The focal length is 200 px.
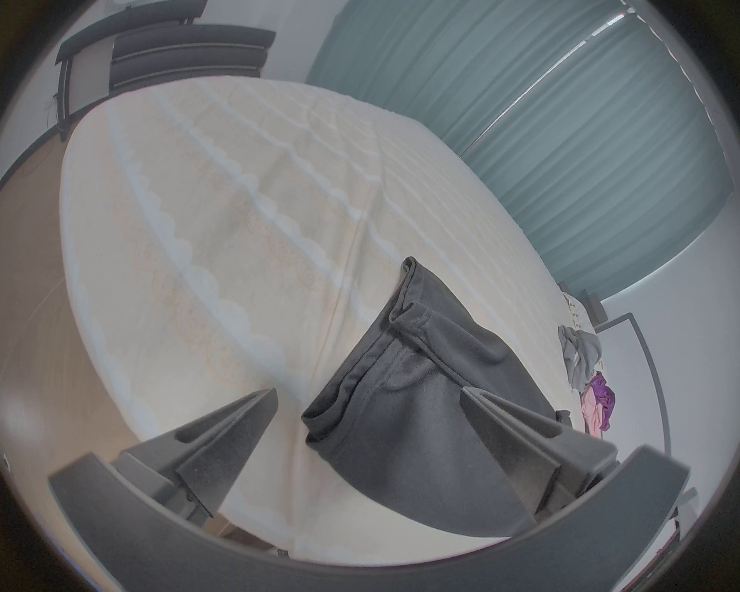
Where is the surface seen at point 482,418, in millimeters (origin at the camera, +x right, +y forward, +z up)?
(47, 68, -51)

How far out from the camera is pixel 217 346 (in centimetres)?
9.2

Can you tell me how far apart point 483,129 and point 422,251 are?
152.1 centimetres

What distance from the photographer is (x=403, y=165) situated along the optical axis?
34.9 centimetres

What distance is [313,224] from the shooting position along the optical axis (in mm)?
165

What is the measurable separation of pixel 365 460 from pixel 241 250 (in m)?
0.159

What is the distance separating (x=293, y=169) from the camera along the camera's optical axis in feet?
0.594

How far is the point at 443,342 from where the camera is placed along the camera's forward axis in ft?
0.565

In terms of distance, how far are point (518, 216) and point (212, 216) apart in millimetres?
1745

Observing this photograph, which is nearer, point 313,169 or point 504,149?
point 313,169

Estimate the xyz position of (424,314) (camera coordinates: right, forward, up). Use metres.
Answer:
(0.050, 0.174, -0.016)

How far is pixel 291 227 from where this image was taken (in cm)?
15.1

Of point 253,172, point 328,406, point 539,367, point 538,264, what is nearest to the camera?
point 328,406

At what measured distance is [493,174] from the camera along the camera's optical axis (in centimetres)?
114.6

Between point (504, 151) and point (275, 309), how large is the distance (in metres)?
1.681

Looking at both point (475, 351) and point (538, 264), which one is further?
point (538, 264)

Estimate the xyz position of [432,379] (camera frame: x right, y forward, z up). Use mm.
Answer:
(53, 154, -68)

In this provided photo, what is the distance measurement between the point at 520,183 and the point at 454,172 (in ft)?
3.183

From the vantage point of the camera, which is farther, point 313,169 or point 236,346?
point 313,169

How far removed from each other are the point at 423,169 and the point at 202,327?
1.624ft

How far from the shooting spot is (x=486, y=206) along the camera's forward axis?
61.6cm

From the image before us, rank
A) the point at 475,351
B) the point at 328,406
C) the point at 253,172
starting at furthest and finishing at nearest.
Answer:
the point at 475,351, the point at 253,172, the point at 328,406

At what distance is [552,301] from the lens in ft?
2.082
